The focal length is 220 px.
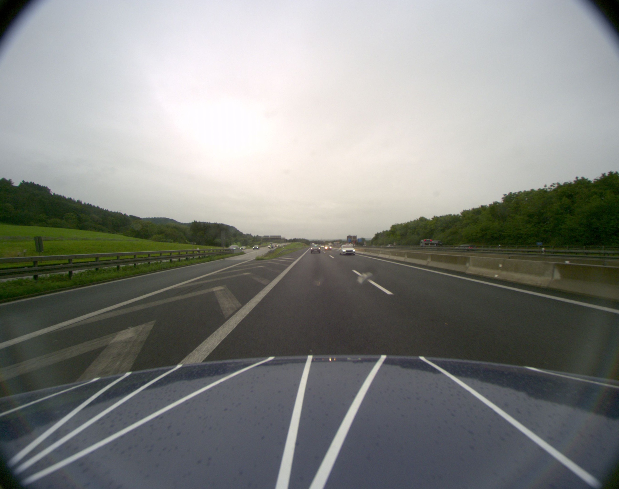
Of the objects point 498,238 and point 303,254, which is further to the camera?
point 498,238

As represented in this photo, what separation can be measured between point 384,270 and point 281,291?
7411 mm

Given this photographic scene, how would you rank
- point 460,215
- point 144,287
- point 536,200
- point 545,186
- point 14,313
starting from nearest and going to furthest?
point 14,313
point 144,287
point 536,200
point 545,186
point 460,215

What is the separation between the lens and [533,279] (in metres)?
7.18

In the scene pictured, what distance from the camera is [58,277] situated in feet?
34.8

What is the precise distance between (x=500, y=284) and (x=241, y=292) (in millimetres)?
9548

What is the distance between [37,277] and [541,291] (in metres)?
18.0

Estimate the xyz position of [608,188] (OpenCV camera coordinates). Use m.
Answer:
(49.97, -9.76, 36.44)

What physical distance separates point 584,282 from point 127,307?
1257cm

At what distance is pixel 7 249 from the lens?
22119 mm

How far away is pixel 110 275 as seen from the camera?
11.4 metres

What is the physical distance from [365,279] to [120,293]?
9912mm

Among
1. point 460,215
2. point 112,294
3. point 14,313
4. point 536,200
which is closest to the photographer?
point 14,313

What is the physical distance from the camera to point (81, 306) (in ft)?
21.2

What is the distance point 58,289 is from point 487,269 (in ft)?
56.5

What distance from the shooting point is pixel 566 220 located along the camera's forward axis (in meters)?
38.4

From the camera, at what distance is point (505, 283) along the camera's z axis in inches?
317

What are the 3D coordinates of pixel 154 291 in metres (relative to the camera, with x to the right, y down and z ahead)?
(-6.06, 1.74, 8.42)

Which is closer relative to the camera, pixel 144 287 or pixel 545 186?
pixel 144 287

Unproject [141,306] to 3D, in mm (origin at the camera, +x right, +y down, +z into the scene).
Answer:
(-4951, 1725, 6338)

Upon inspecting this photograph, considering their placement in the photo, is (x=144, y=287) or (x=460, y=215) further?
(x=460, y=215)

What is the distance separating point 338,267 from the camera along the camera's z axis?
15.2 meters

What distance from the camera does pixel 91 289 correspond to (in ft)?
29.8
